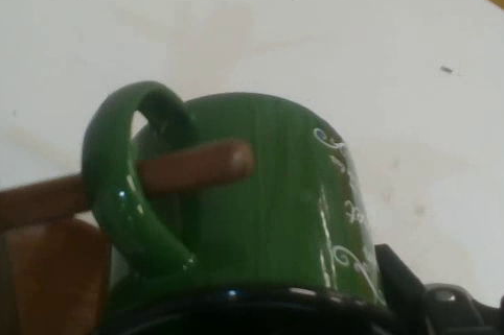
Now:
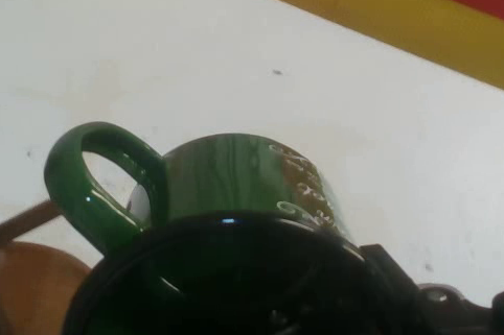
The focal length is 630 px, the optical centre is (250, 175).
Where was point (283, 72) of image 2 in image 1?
[452, 71]
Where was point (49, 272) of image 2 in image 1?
[100, 269]
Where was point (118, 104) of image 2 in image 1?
[237, 61]
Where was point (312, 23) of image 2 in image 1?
[499, 18]
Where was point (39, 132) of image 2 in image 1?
[127, 72]
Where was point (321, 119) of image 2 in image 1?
[502, 142]
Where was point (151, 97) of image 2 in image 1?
[280, 62]
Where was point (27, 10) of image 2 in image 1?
out of view
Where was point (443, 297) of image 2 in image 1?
on the gripper
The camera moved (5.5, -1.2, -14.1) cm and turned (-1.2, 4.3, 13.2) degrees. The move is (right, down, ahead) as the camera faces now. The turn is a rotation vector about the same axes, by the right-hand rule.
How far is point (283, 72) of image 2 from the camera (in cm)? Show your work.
Same point in image 1: (452, 71)
Lens distortion: small
With the camera's turn undone = (452, 71) rotated by (1.2, -4.3, -13.2) degrees = (372, 22)
Disparity in x = 372 − 283 = 89 px
Pixels from centre = 372 − 250 = 122 px
Depth = (focal length × move right − pixels from centre × move ahead) ÷ disparity = (630 × 5.5 − 122 × (-14.1)) ÷ 89 = (3465 − (-1720.2)) ÷ 89 = 5185.2 ÷ 89 = 58.3 cm
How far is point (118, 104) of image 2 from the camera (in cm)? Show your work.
Same point in image 1: (237, 61)
Lens distortion: small
With the camera's turn undone = (237, 61) rotated by (1.2, -4.3, -13.2) degrees = (162, 58)
Disparity in y = 58 − 104 = -46 px
Pixels from centre = 58 − 175 = -117 px
Depth = (focal length × move down − pixels from centre × move ahead) ÷ disparity = (630 × (-1.2) − (-117) × (-14.1)) ÷ (-46) = (-756 − 1649.7) ÷ (-46) = -2405.7 ÷ (-46) = 52.3 cm
